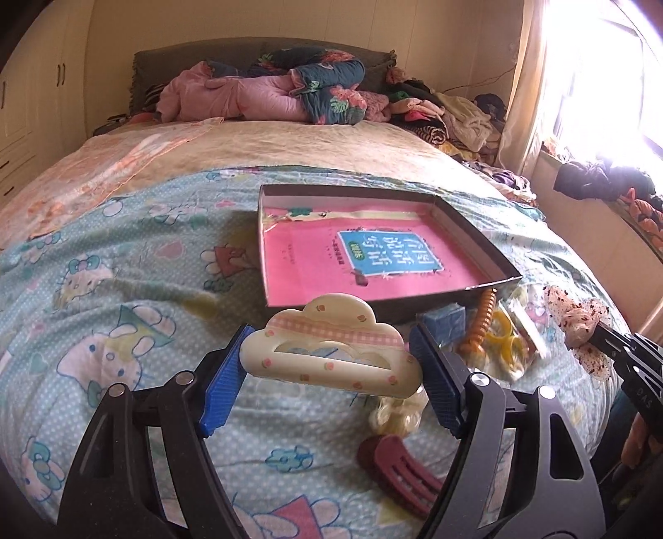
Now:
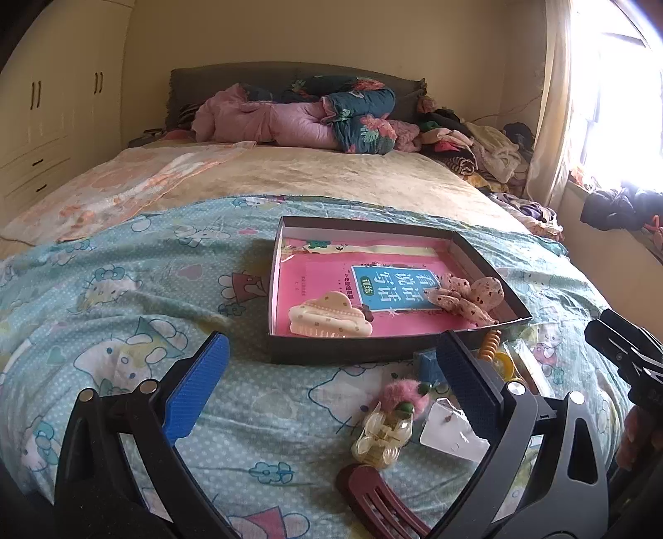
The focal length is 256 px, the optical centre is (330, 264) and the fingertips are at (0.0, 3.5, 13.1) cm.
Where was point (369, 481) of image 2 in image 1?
[394, 452]
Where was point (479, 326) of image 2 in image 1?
[473, 286]
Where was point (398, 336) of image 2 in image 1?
[395, 298]
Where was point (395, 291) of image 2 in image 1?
[385, 255]
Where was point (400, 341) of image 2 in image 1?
[399, 304]
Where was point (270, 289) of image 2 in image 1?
[260, 260]
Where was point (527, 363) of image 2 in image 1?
[522, 321]
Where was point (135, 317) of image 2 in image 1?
[115, 307]
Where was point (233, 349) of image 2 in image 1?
[225, 328]
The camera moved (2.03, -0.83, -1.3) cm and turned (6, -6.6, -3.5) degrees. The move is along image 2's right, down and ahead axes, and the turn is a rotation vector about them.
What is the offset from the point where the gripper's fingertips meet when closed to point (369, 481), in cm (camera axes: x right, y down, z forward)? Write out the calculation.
Match in image 1: (394, 452)
Lens distortion: noticeable, but triangulation still works here
Corrected for the turn = (394, 452) rotated by (-6, 6.6, 3.5) degrees = (420, 510)
Disparity in x = 420 - 369 = 51 px
Pixels from centre = 420 - 330 = 90 px
Depth = (focal length · move right - pixels from centre · move ahead) / disparity = (256 · 2.03 - 90 · (-1.3)) / 51 = (519.68 - (-117)) / 51 = 636.68 / 51 = 12.5 cm
Right of the camera ≈ 2.6 cm
Down from the camera ≈ 14.8 cm
From the fingertips = (right, down, depth) - fingertips = (2.6, 14.8, 12.5) - (0.0, 3.5, 13.1) = (2.6, 11.3, -0.6) cm
Between the fingers? no
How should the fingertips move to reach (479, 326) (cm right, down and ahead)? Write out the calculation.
Match in image 1: (473, 286)
Lens distortion: too large to triangulate
Depth ≈ 24.0 cm
Right of the camera ≈ 16.3 cm
Down from the camera ≈ 6.9 cm
From the fingertips = (right, down, depth) - fingertips = (16.3, 6.9, 24.0) - (0.0, 3.5, 13.1) = (16.3, 3.4, 10.9) cm
Between the fingers? no
